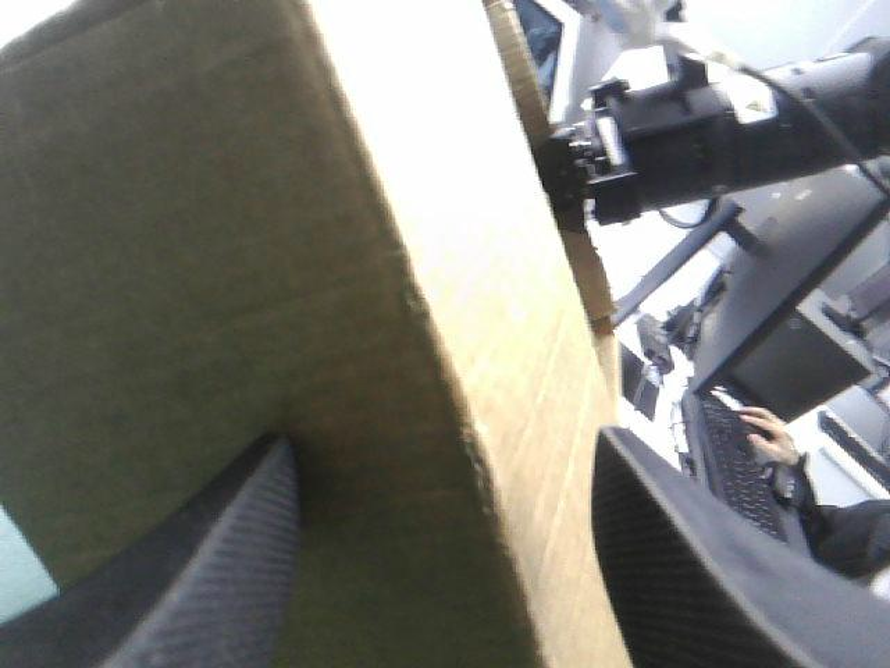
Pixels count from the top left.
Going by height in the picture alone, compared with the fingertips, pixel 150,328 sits higher.
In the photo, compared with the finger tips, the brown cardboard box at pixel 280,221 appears higher.
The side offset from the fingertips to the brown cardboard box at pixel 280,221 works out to 0.026 meters to the left.
